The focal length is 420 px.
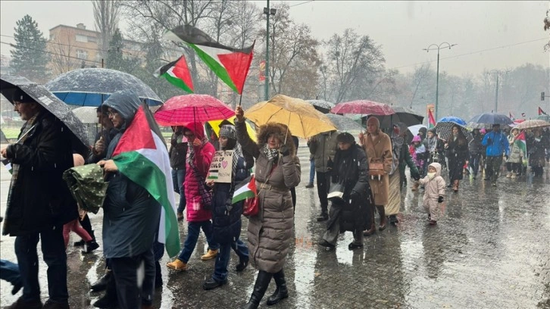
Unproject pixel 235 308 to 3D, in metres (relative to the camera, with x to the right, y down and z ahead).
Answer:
(-0.37, 1.45, 3.91)

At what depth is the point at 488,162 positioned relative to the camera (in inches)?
495

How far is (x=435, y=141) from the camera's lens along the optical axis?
12211 millimetres

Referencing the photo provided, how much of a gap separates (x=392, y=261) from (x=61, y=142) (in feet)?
13.2

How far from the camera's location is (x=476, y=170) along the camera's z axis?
13.6 meters

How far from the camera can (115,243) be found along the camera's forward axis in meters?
3.13

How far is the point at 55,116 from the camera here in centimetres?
328

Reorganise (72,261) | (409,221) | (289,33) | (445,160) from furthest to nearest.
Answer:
1. (289,33)
2. (445,160)
3. (409,221)
4. (72,261)

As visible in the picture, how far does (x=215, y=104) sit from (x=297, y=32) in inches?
1123

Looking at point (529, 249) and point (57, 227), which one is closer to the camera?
point (57, 227)

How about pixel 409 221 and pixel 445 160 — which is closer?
pixel 409 221

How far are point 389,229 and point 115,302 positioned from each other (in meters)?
4.50

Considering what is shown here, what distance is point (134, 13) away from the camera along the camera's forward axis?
104 feet

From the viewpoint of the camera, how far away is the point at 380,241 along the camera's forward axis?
6160mm

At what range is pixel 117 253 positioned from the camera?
3.13 metres

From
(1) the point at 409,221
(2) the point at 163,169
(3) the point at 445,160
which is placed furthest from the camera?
(3) the point at 445,160

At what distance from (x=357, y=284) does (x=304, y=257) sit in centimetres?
101

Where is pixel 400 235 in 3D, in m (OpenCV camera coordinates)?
(1.98, 1.27, 6.56)

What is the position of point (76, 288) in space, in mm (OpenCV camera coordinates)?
(-2042, 1381, 4273)

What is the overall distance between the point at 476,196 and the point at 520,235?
3.75 m

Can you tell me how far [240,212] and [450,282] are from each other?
8.05ft

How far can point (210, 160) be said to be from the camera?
466cm

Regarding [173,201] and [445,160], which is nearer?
[173,201]
